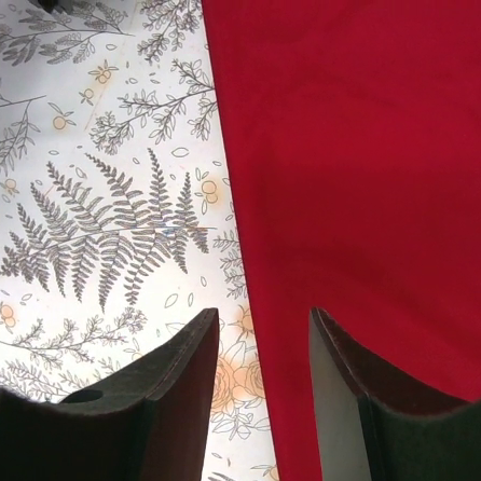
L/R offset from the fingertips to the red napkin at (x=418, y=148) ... right 8.1 centimeters
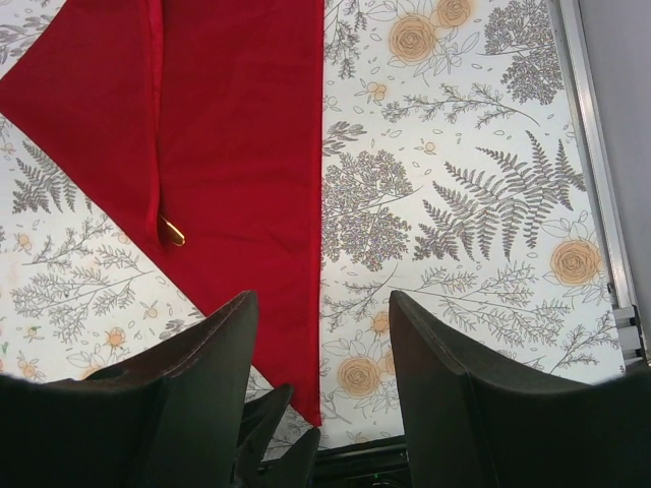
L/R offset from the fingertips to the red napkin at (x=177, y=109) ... left 13.5 centimeters
